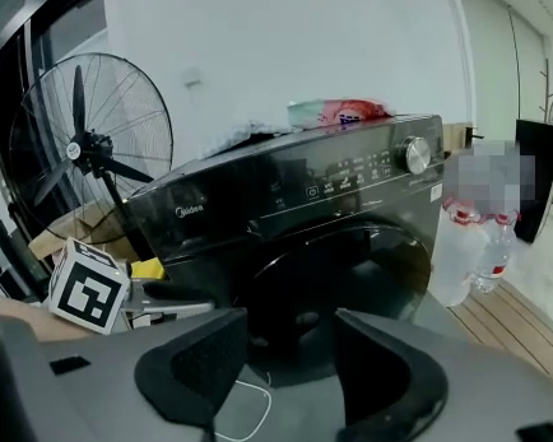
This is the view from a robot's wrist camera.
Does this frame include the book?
no
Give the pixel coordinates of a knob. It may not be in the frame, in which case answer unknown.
(418, 153)
